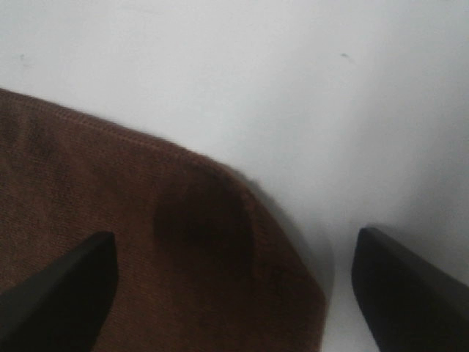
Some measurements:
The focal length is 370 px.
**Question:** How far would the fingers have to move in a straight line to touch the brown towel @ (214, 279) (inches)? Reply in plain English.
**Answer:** Straight-line range from the fingertips to the brown towel @ (214, 279): 0.5 in.

